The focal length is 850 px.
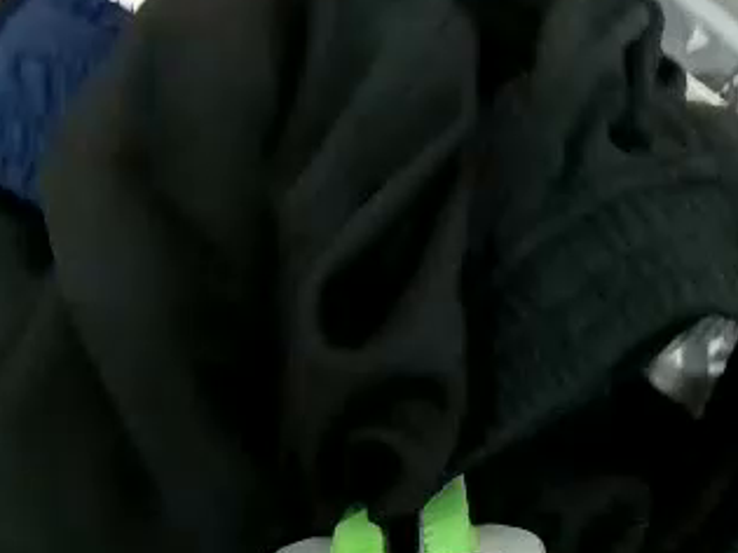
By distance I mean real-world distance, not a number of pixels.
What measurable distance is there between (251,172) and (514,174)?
3.9 cm

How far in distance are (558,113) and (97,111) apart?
71 mm

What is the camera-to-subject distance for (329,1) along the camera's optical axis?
0.13m

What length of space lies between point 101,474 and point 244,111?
0.06 m

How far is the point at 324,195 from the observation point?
0.12 meters

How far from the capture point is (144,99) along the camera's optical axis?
0.418 ft

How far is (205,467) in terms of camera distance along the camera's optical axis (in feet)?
0.40

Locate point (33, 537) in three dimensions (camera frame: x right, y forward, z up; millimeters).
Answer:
(-52, 119, -40)

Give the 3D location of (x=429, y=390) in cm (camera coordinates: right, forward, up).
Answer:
(0.8, 11.3, -1.5)

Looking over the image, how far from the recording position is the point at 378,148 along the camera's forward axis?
11.8 cm

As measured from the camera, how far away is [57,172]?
12.6cm

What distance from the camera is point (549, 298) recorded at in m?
0.12

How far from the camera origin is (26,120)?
0.16 metres

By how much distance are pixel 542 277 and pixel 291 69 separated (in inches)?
1.99

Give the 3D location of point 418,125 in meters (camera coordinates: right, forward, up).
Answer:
(0.007, 0.119, 0.021)

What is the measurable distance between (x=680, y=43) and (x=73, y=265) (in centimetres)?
155.3

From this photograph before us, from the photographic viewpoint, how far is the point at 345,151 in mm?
118
